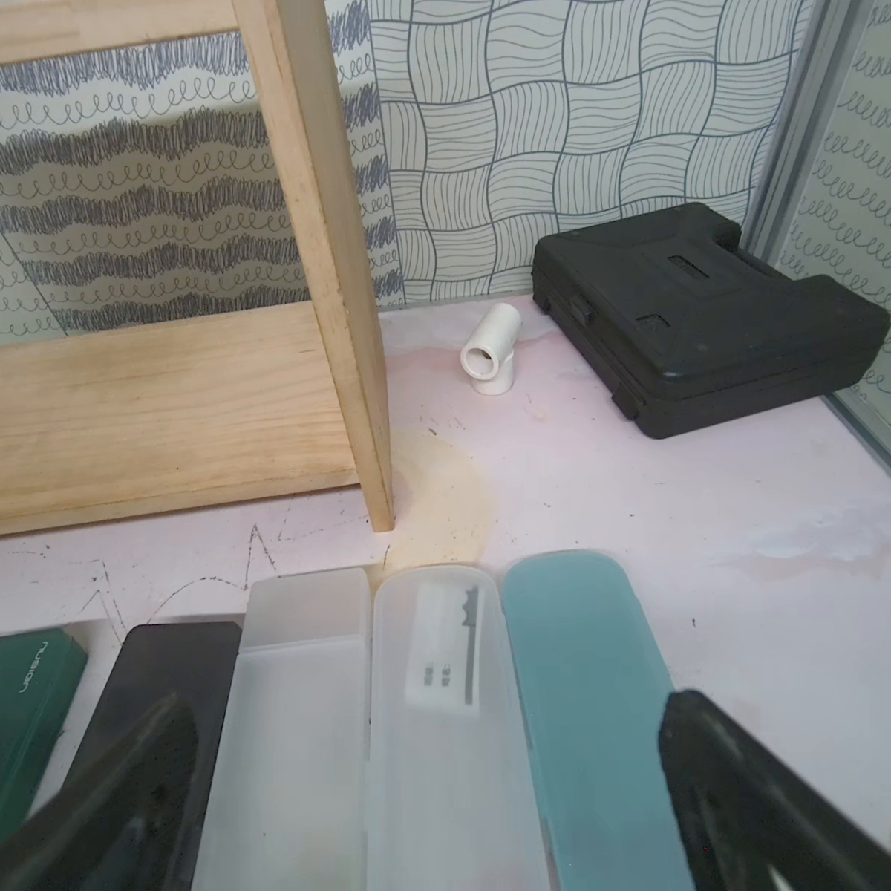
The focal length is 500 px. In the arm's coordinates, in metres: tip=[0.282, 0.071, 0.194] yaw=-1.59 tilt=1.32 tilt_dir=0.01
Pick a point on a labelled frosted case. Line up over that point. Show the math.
Labelled frosted case: at (452, 818)
Going straight down, the gripper lands: below the image
Error right in the image ≈ -0.005 m
Error up in the image ≈ 0.026 m
Image right, in the arm's axes = (cos(yaw), sin(yaw)) = (cos(-1.59), sin(-1.59)) = (-0.019, -1.000)
Image up, in the arm's axes = (-sin(yaw), cos(yaw)) = (1.000, -0.019)
Move = error right × image right + error up × image up = -0.005 × (-0.019, -1.000) + 0.026 × (1.000, -0.019) = (0.026, 0.005) m
New position = tip + move = (0.282, 0.071) + (0.026, 0.005) = (0.308, 0.076) m
Distance to move = √(0.026² + 0.005²) = 0.026 m
Lined up before the move (within 0.02 m)? 0.026 ≥ 0.02, so no
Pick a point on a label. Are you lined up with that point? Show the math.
Label: at (442, 670)
Going straight down, the gripper lands: below the image
Error right in the image ≈ -0.010 m
Error up in the image ≈ 0.087 m
Image right, in the arm's axes = (cos(yaw), sin(yaw)) = (cos(-1.59), sin(-1.59)) = (-0.019, -1.000)
Image up, in the arm's axes = (-sin(yaw), cos(yaw)) = (1.000, -0.019)
Move = error right × image right + error up × image up = -0.010 × (-0.019, -1.000) + 0.087 × (1.000, -0.019) = (0.087, 0.008) m
New position = tip + move = (0.282, 0.071) + (0.087, 0.008) = (0.369, 0.079) m
Distance to move = √(0.087² + 0.008²) = 0.087 m
Lined up (within 0.02 m)? 0.087 ≥ 0.02, so no
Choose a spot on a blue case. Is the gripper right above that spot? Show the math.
Blue case: at (590, 670)
Going straight down, the gripper lands: below the image
Error right in the image ≈ 0.068 m
Error up in the image ≈ 0.085 m
Image right, in the arm's axes = (cos(yaw), sin(yaw)) = (cos(-1.59), sin(-1.59)) = (-0.019, -1.000)
Image up, in the arm's axes = (-sin(yaw), cos(yaw)) = (1.000, -0.019)
Move = error right × image right + error up × image up = 0.068 × (-0.019, -1.000) + 0.085 × (1.000, -0.019) = (0.084, -0.070) m
New position = tip + move = (0.282, 0.071) + (0.084, -0.070) = (0.366, 0.001) m
Distance to move = √(0.084² + (-0.070)²) = 0.109 m
Lined up (within 0.02 m)? 0.109 ≥ 0.02, so no
